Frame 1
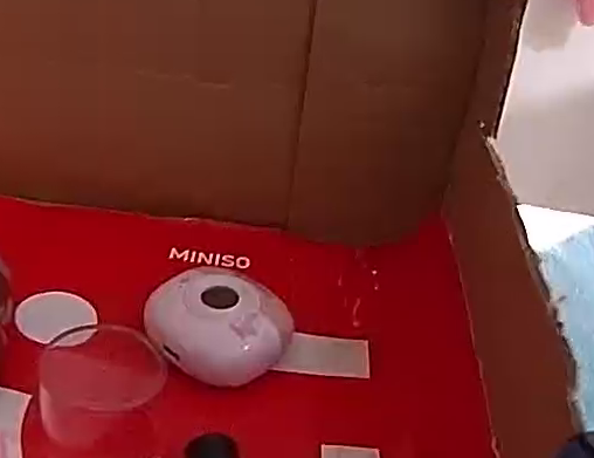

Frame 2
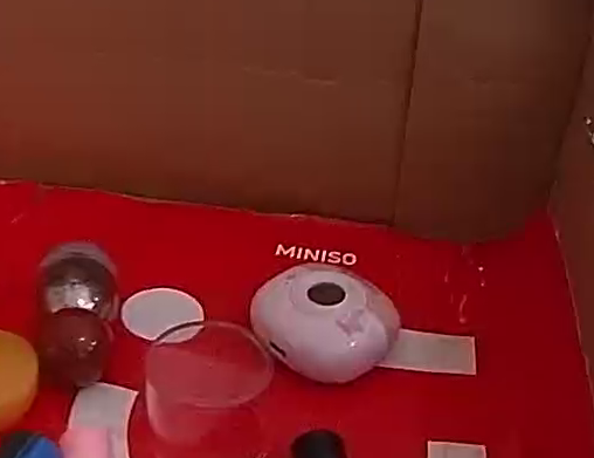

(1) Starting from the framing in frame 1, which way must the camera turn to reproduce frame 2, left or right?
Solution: left
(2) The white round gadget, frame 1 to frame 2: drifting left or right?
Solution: right
